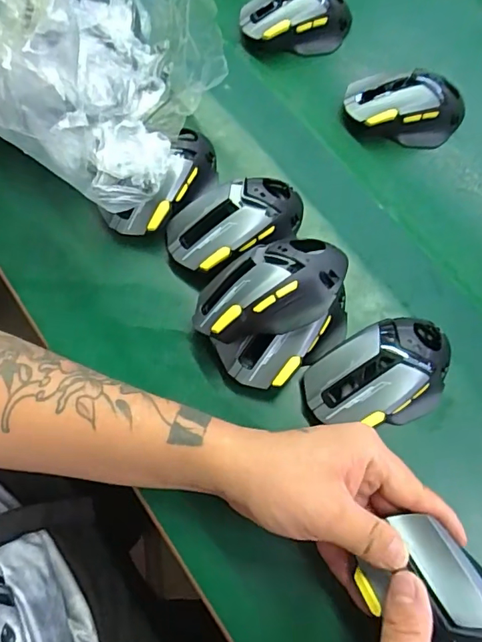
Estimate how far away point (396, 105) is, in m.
0.438
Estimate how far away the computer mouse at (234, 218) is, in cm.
40.9
